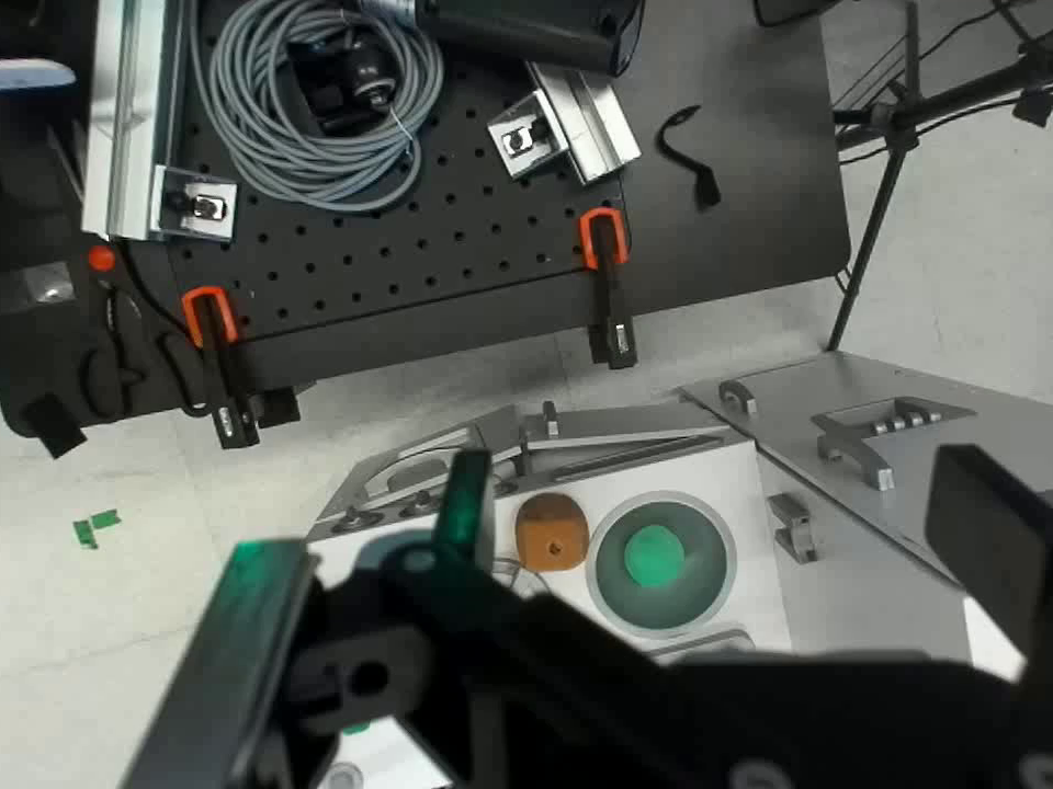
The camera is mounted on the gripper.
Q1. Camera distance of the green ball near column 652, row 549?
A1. ~857 mm

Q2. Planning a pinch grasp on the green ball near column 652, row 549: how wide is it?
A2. ~66 mm

